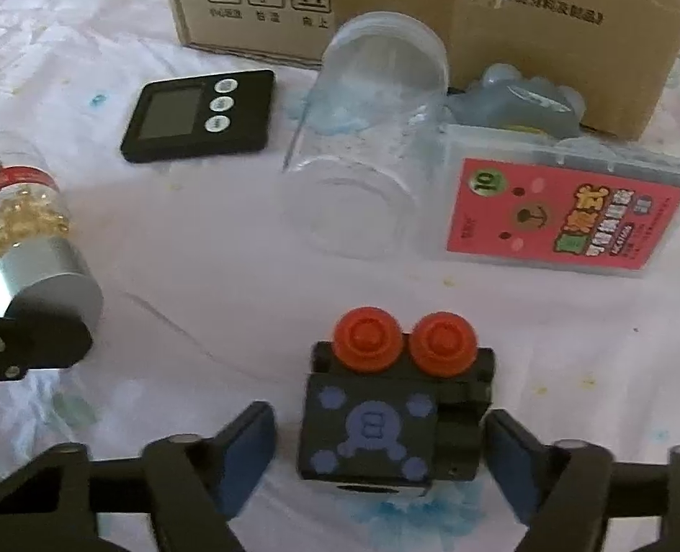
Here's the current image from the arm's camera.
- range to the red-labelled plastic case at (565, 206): 6.3 inches
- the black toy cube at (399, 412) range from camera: 5.2 inches
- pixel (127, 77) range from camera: 10.4 inches
